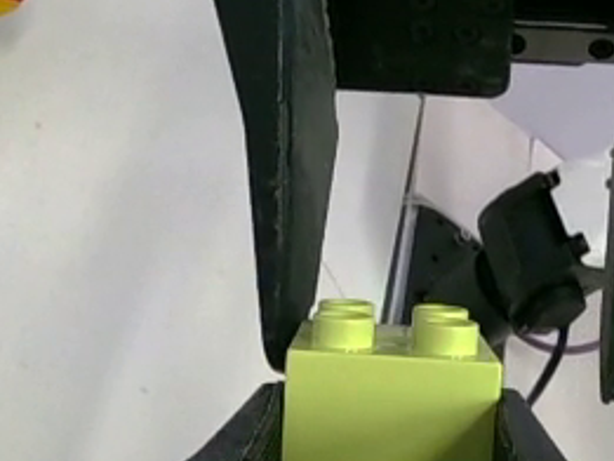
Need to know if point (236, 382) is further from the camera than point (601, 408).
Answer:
no
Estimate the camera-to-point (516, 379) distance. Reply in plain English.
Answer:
Estimated at 68.4 centimeters.
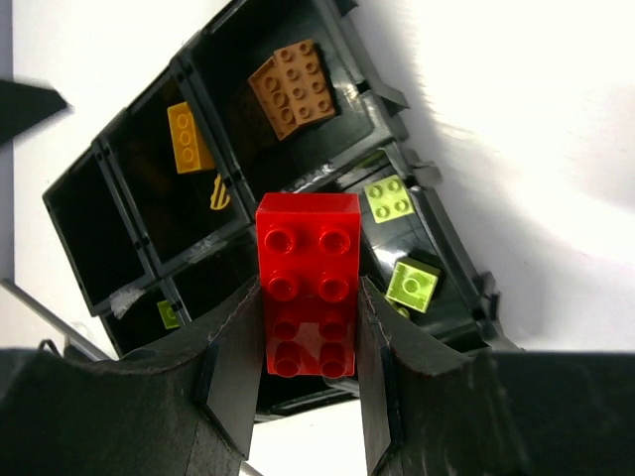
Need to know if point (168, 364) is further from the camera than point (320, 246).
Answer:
no
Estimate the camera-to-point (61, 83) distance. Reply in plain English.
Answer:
Estimated at 48.0 centimeters.
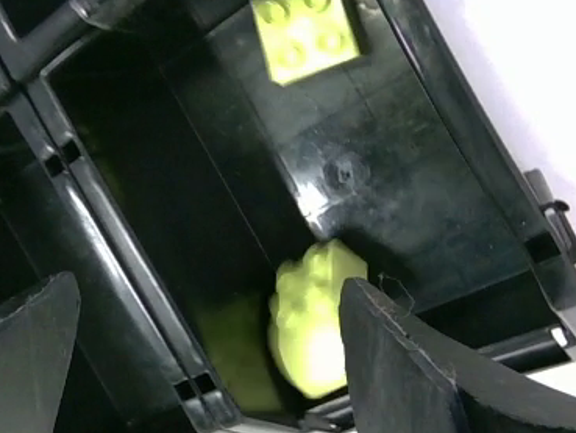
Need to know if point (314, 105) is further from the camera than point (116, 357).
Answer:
no
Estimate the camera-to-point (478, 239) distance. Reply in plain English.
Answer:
Estimated at 24.0 centimeters.
